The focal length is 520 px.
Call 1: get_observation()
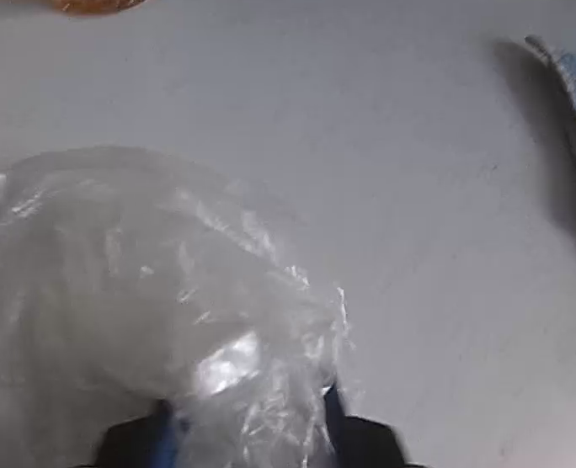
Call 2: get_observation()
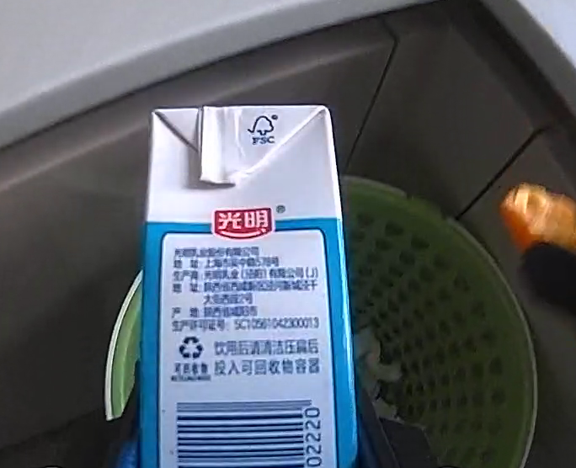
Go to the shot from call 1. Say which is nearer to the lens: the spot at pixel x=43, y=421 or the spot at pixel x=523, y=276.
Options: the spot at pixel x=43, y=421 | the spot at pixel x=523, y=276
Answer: the spot at pixel x=43, y=421
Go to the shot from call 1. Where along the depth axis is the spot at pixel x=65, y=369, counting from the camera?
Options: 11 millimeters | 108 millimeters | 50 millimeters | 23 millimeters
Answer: 108 millimeters
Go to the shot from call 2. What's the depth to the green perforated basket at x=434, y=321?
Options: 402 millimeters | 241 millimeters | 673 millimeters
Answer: 402 millimeters
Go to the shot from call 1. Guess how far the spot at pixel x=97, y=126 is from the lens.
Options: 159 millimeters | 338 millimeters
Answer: 159 millimeters
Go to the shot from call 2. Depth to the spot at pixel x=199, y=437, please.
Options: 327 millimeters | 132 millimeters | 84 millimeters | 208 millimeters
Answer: 84 millimeters
